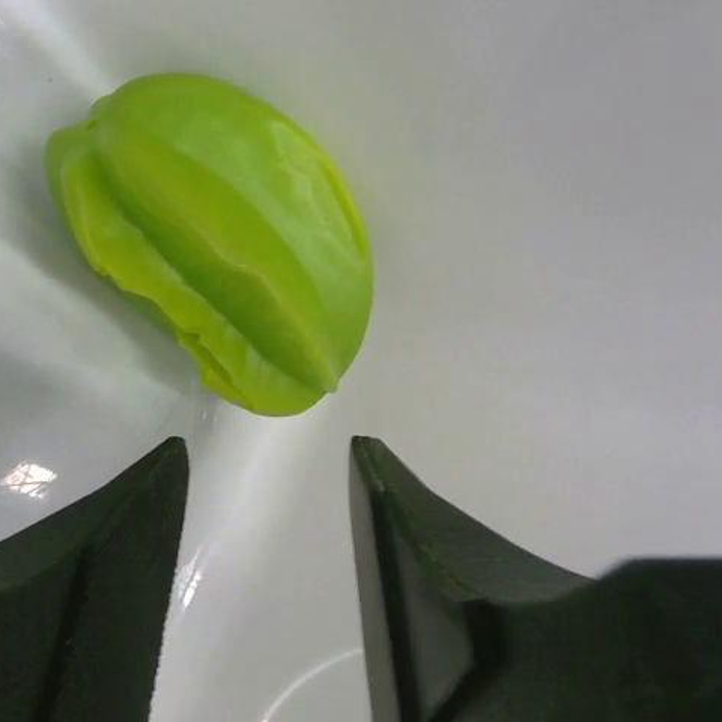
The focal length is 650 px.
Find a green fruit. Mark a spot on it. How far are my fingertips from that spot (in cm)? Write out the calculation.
Where the fingertips would meet: pixel (267, 450), depth ~ 14.9 cm
Green fruit: pixel (202, 199), depth ~ 13.1 cm
Forward = object depth - fingertip depth = 13.1 - 14.9 = -1.8 cm
Right of the fingertips ~ -1.2 cm
Down from the fingertips ~ -5.3 cm
Total distance = sqrt(forward**2 + right**2 + down**2) = sqrt((-1.8)**2 + (-1.2)**2 + (-5.3)**2) = 5.7 cm
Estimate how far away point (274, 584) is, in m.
0.197
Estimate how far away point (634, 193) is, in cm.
13.0
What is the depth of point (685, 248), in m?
0.132
